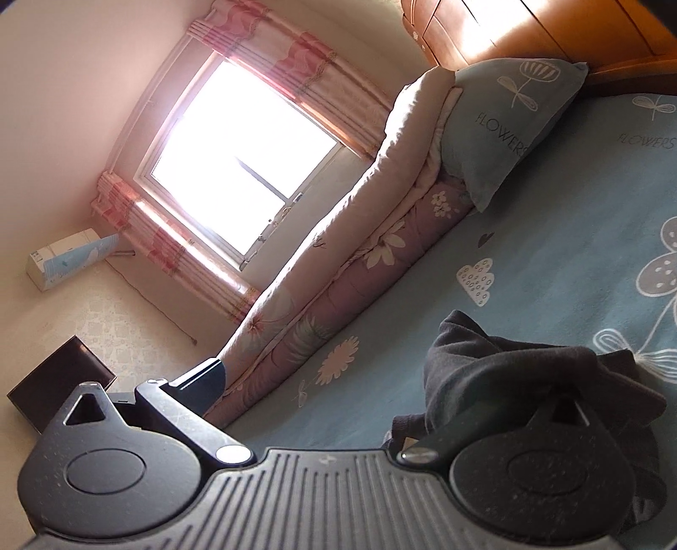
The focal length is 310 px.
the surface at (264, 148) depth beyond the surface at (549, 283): 6.6 ft
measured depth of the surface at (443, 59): 3.3 ft
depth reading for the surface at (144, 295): 8.3 ft
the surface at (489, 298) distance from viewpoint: 1.4 ft
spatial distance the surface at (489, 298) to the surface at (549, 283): 0.3 ft
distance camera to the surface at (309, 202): 7.9 ft
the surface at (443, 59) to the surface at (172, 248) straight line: 7.9 ft
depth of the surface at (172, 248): 8.1 ft
